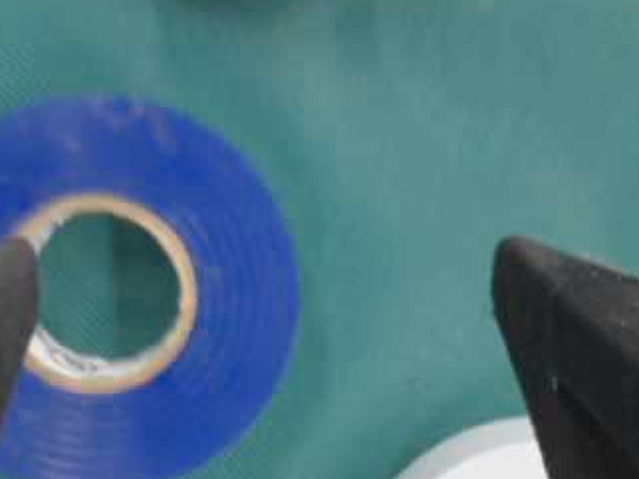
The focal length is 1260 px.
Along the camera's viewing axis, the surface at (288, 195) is 25.3 cm out.
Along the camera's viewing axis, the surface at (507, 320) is 16.3 cm out.
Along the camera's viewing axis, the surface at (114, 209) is 23.5 cm out.
